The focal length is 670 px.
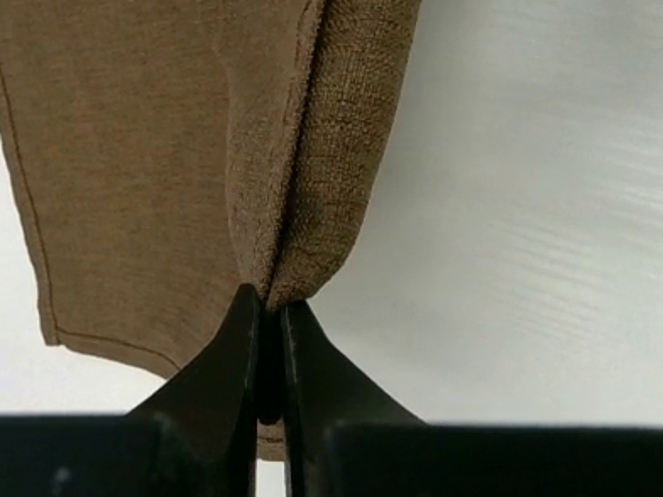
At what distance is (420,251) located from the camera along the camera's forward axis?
9.16 inches

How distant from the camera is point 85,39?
24.6cm

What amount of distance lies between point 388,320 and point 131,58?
0.448 feet

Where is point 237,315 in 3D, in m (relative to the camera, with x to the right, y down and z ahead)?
(-0.018, 0.013, 0.126)

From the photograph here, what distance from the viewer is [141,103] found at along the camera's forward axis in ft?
0.81

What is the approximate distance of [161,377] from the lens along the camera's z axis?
11.57 inches

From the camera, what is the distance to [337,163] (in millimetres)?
135

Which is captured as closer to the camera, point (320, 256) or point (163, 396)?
point (163, 396)

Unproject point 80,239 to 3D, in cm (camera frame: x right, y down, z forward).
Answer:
(-11.1, -0.4, 28.5)

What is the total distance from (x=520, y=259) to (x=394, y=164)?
51 mm

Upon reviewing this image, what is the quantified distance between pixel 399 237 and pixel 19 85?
17.2cm

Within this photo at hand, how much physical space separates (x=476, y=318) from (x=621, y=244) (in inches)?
2.08

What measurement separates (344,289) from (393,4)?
5.11 inches

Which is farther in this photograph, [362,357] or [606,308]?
[362,357]

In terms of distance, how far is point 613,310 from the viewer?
0.705 ft

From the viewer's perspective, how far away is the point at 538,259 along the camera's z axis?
0.716 ft

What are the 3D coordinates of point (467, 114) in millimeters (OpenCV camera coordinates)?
(42, -42, 211)

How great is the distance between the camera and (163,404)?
3.32 inches

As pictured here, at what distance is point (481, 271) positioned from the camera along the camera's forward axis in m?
0.23

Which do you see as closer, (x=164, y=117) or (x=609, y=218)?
(x=609, y=218)

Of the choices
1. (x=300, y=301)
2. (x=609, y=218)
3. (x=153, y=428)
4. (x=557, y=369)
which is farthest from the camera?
(x=557, y=369)

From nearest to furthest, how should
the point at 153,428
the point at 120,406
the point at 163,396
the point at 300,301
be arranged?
the point at 153,428 → the point at 163,396 → the point at 300,301 → the point at 120,406

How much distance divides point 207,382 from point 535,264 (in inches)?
6.00
